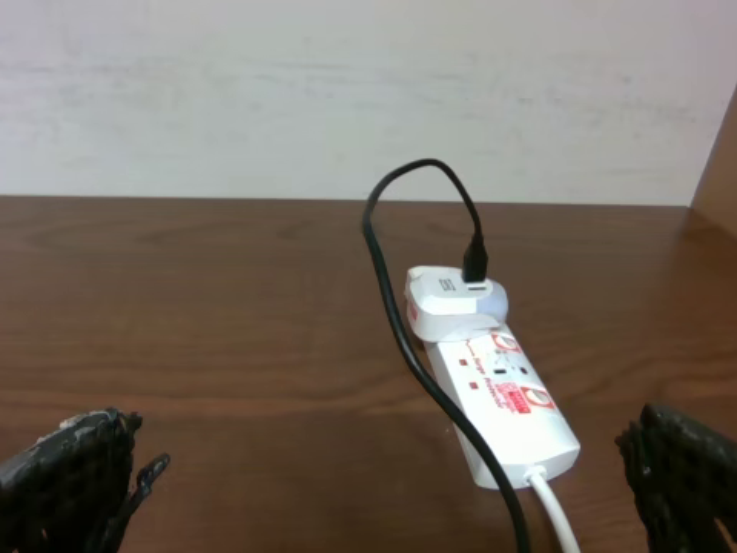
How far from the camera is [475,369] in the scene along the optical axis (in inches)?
13.19

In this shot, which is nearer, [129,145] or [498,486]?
[498,486]

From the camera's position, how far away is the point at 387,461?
29.7 centimetres

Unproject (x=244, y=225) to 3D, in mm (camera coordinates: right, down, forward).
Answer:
(-137, -57, 554)

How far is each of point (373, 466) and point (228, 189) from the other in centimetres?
41.6

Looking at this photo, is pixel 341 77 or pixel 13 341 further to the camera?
pixel 341 77

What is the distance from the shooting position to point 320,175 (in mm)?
611

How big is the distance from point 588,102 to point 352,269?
0.373 metres

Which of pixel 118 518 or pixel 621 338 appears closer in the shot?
pixel 118 518

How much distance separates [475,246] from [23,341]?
13.44 inches

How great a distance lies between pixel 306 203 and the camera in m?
0.615

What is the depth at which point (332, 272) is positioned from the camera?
478 mm

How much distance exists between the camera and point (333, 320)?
0.415 meters

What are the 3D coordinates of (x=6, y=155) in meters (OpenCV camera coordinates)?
(-0.402, -0.134, 0.549)

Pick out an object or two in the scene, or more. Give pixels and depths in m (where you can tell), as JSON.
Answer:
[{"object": "white cord", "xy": [555, 515]}, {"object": "white power strip", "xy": [498, 383], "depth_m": 0.324}, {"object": "pale wall", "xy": [267, 92], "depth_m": 0.552}]

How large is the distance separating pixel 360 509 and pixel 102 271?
0.331 meters

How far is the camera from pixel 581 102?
60.5 centimetres

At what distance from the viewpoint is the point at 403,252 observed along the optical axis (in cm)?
52.0
